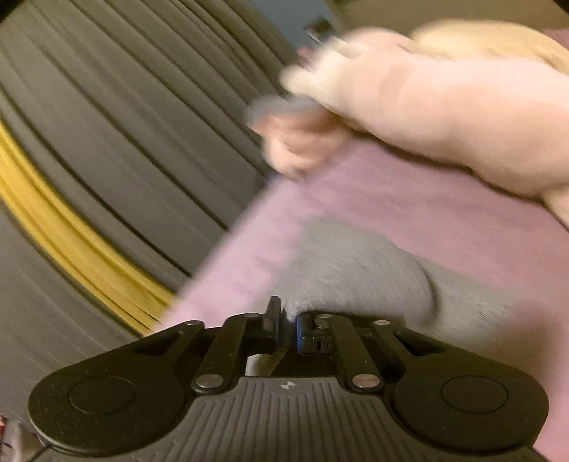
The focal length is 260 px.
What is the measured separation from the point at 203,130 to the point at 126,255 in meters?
0.711

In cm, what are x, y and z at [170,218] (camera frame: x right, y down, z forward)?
(-55.8, -11.5, 115.9)

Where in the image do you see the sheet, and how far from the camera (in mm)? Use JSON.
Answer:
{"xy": [391, 199], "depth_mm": 326}

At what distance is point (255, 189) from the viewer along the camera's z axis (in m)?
1.351

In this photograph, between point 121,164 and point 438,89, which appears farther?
point 121,164

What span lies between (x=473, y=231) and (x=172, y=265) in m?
1.222

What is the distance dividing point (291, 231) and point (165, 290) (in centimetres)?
96.1

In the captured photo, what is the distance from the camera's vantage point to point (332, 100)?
382mm

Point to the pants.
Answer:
(356,277)

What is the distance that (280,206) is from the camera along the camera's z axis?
20.29 inches

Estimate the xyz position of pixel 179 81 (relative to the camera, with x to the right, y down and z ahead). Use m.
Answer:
(-0.549, -0.816, 1.074)

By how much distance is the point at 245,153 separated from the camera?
1.301 meters

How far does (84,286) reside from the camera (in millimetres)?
973

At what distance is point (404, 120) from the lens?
274mm

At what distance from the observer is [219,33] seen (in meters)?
1.091

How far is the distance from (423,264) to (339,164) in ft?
0.973

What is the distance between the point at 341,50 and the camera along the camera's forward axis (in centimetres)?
33.8

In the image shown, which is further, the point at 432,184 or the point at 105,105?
the point at 105,105

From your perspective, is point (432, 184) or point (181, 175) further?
point (181, 175)
